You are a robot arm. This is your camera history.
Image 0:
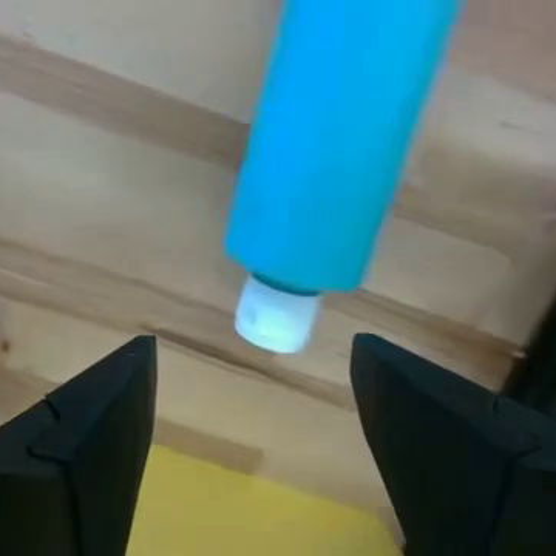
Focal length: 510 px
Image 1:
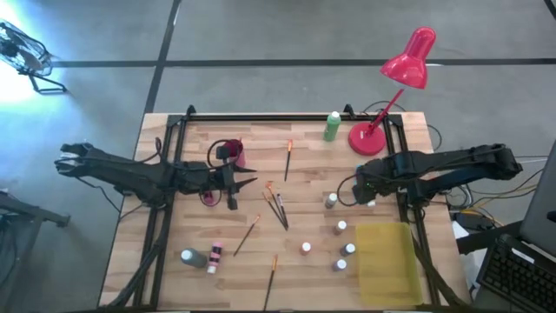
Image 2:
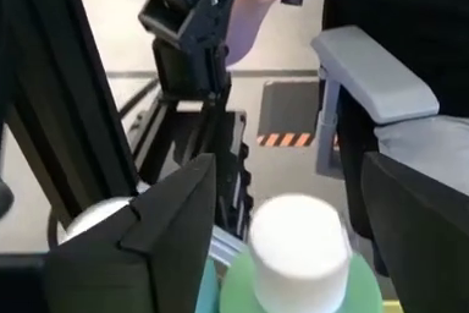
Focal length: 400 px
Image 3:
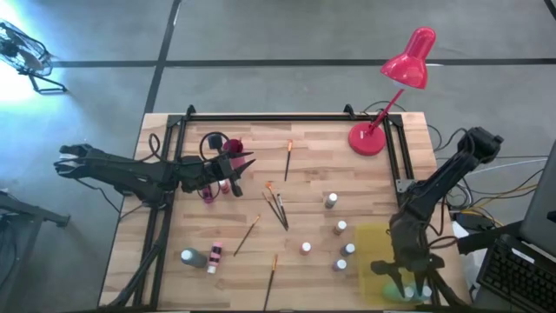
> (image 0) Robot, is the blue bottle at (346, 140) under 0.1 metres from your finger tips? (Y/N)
Y
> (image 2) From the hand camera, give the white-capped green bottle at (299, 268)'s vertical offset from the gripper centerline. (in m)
That's 0.017 metres down, gripper frame.
